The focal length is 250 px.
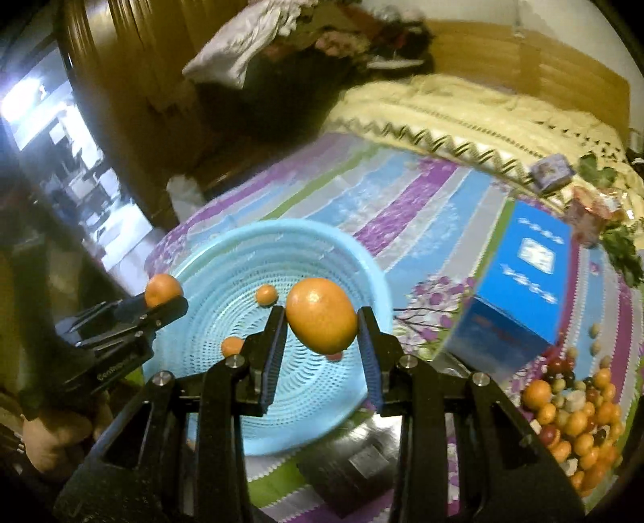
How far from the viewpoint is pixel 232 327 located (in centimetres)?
39.9

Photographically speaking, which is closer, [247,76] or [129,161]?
[247,76]

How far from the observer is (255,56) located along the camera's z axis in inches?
33.52

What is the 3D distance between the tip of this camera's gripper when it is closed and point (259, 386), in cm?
6.2

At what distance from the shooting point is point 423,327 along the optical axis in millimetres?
330

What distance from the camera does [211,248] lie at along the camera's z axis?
39.4cm

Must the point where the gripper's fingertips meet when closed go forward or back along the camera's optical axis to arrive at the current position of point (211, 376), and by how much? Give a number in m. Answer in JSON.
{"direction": "back", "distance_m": 0.060}

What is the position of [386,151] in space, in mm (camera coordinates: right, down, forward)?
(218, -331, 709)

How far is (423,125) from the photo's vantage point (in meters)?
0.661

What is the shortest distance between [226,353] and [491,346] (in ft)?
1.108

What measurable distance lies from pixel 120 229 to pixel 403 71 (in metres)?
2.972

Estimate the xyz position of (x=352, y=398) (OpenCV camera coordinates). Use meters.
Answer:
(0.032, 0.129, 0.197)

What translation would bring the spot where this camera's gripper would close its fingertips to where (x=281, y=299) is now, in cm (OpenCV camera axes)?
(-6.4, 3.8, 29.4)

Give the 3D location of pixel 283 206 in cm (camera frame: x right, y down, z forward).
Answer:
(-8.5, -12.5, 61.0)

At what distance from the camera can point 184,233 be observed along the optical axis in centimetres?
62.0

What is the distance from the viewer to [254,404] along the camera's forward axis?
6.5 centimetres

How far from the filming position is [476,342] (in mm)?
176

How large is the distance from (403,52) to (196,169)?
1491 millimetres

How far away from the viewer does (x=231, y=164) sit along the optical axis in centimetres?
110.6

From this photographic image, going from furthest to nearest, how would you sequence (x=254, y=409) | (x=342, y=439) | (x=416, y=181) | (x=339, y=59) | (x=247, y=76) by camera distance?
(x=339, y=59)
(x=247, y=76)
(x=416, y=181)
(x=342, y=439)
(x=254, y=409)

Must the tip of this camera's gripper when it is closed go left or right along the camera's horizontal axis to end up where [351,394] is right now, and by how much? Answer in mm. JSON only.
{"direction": "right", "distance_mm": 31}

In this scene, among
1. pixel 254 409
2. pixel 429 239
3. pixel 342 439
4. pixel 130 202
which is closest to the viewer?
pixel 254 409

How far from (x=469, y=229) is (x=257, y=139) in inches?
46.92

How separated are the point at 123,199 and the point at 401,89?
12.179 feet

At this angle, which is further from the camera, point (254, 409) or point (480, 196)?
point (480, 196)

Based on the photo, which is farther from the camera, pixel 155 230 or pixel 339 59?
pixel 155 230

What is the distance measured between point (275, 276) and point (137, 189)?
1388mm
